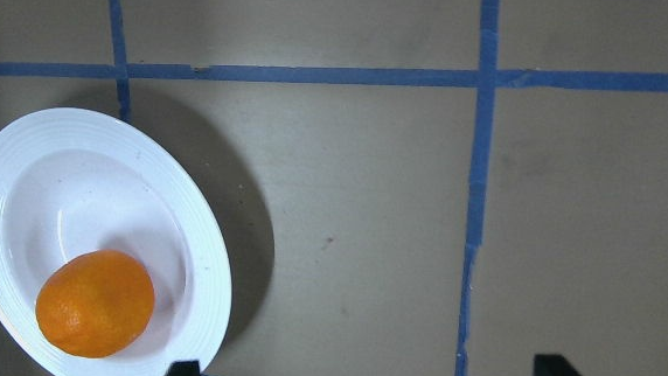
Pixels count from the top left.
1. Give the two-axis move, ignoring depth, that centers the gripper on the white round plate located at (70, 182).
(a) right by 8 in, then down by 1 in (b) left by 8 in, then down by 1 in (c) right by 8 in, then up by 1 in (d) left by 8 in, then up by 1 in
(d) left by 8 in, then up by 1 in
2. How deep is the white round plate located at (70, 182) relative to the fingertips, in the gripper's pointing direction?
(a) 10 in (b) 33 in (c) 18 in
(a) 10 in
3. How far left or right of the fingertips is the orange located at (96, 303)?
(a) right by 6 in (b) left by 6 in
(b) left by 6 in
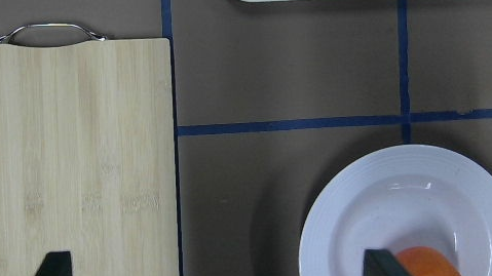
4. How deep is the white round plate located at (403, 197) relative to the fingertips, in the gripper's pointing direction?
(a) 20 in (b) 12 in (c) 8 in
(b) 12 in
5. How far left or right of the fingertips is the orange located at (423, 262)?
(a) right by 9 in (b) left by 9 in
(a) right by 9 in
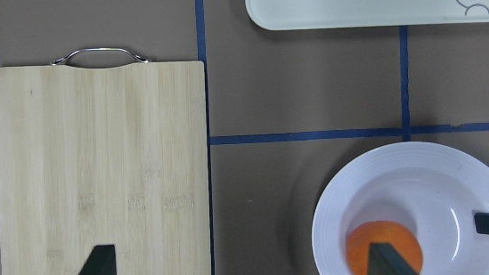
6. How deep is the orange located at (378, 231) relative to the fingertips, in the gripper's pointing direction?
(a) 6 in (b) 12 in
(b) 12 in
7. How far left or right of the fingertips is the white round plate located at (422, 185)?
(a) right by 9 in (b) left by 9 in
(a) right by 9 in
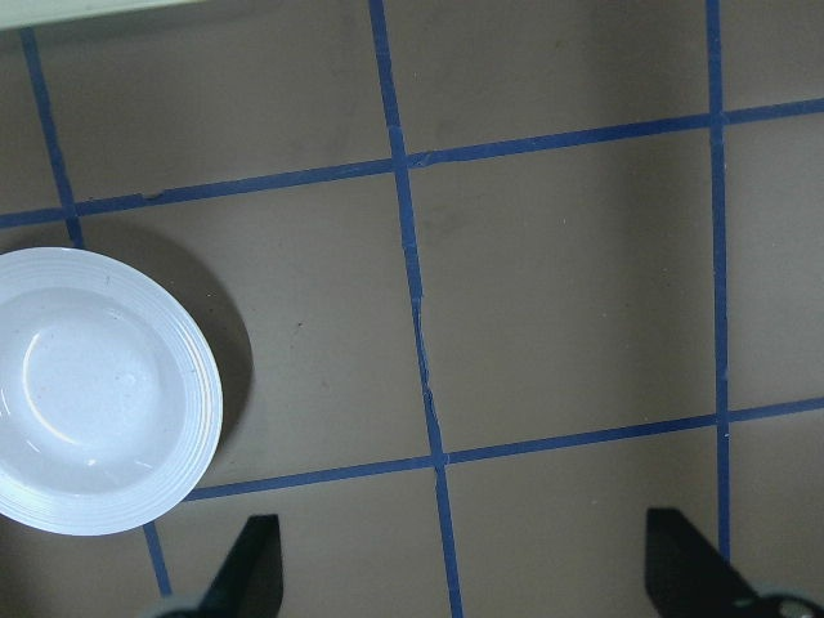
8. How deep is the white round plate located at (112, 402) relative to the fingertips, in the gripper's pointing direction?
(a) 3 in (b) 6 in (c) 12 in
(c) 12 in
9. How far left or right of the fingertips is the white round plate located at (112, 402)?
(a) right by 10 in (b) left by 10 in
(b) left by 10 in
